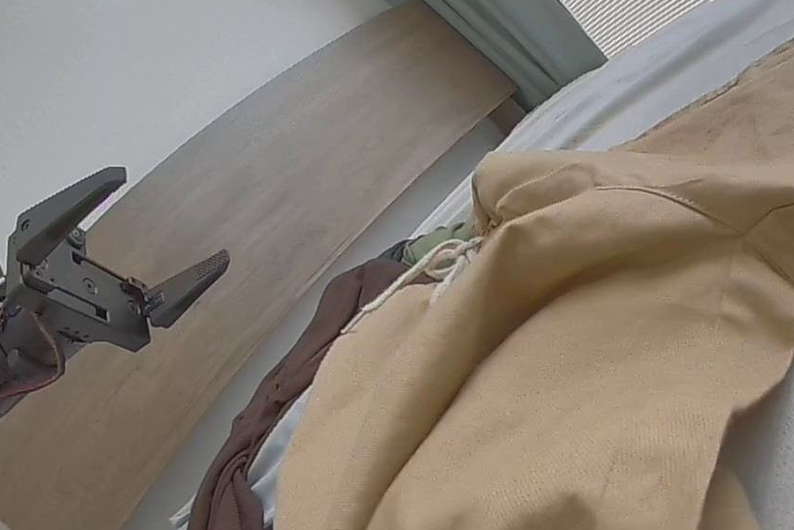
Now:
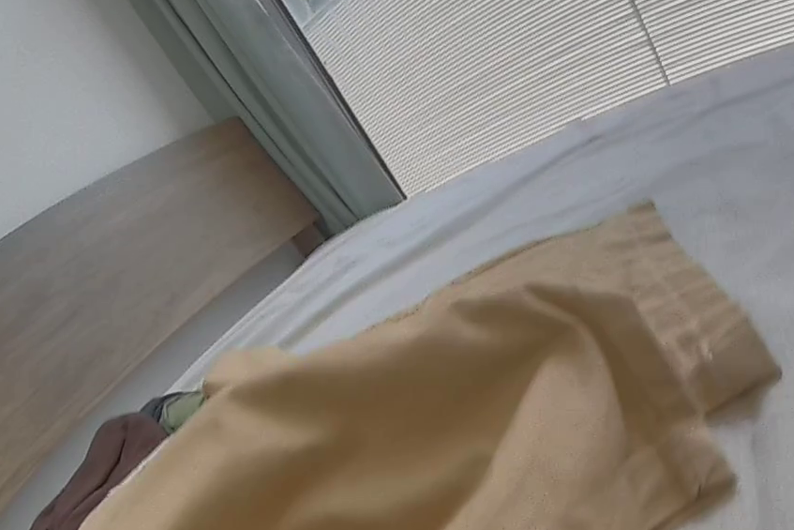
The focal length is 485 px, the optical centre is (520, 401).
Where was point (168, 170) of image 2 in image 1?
[358, 53]
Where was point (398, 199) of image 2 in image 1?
[602, 60]
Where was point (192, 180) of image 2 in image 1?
[384, 61]
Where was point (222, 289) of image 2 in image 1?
[429, 165]
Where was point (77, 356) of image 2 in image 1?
[289, 238]
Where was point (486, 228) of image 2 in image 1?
[771, 21]
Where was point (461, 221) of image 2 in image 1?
[727, 28]
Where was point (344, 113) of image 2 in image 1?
out of view
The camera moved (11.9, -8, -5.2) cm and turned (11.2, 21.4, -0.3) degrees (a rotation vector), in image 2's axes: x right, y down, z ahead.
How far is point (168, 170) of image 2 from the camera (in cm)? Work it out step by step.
In image 1: (358, 53)
Lens distortion: too large to triangulate
Depth ≈ 95.8 cm
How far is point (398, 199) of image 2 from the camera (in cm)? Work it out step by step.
In image 1: (602, 60)
Lens distortion: too large to triangulate
Depth ≈ 126.3 cm
